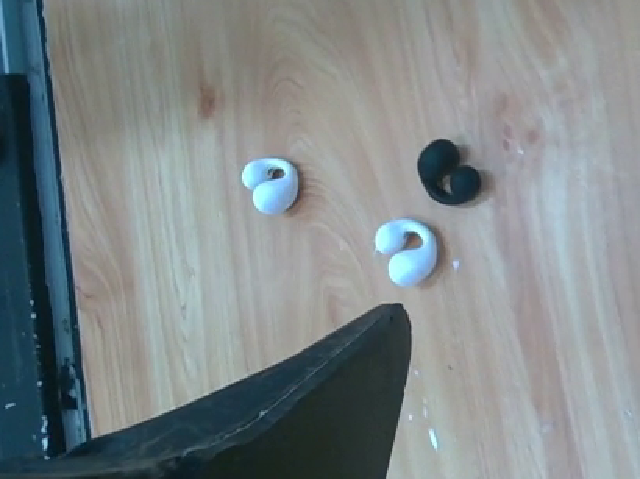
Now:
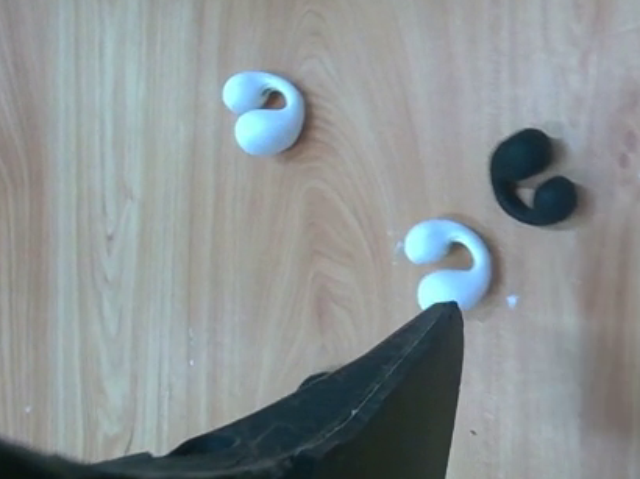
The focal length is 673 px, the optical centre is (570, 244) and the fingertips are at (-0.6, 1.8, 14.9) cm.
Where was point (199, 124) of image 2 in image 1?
[232, 209]
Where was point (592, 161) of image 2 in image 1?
[487, 152]
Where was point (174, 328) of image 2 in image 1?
[235, 358]
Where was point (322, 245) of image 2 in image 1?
[325, 266]
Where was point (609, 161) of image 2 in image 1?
[497, 148]
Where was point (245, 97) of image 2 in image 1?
[257, 176]
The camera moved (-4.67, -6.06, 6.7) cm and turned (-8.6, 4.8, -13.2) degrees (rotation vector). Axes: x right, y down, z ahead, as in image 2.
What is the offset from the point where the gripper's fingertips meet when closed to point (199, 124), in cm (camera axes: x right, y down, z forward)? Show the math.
Same point in image 1: (232, 209)
Lens distortion: small
With the camera's turn undone = (232, 209) rotated by (8.6, -4.8, 13.2) degrees = (178, 13)
Shift in y = 13 − 124 = -111 px
Pixels from centre = 13 − 244 = -231 px
Depth = (focal length × move down − pixels from centre × move ahead) / shift = (673 × (-6.06) − (-231) × 6.7) / (-111) = (-4078.38 − (-1547.7)) / (-111) = -2530.68 / (-111) = 22.8 cm
Right of the camera = (x − centre x) × depth / focal length = (199 − 570) × 22.8 / 673 = -12.6 cm
Down from the camera = (y − centre y) × depth / focal length = (124 − 244) × 22.8 / 673 = -4.1 cm
Offset = (right, down, depth) − fingertips = (-12.6, -4.1, 22.8) − (-0.6, 1.8, 14.9) = (-12.0, -5.9, 7.9) cm
Between the fingers? no
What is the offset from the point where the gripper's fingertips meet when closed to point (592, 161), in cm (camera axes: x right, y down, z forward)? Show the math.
Same point in image 1: (487, 152)
Lens distortion: small
With the camera's turn undone = (487, 152) rotated by (8.6, -4.8, 13.2) degrees = (462, 21)
Shift in y = 21 − 161 = -140 px
Pixels from centre = 21 − 244 = -223 px
Depth = (focal length × move down − pixels from centre × move ahead) / shift = (673 × (-6.06) − (-223) × 6.7) / (-140) = (-4078.38 − (-1494.1)) / (-140) = -2584.28 / (-140) = 18.5 cm
Right of the camera = (x − centre x) × depth / focal length = (592 − 570) × 18.5 / 673 = 0.6 cm
Down from the camera = (y − centre y) × depth / focal length = (161 − 244) × 18.5 / 673 = -2.3 cm
Offset = (right, down, depth) − fingertips = (0.6, -2.3, 18.5) − (-0.6, 1.8, 14.9) = (1.2, -4.1, 3.6) cm
Between the fingers? no
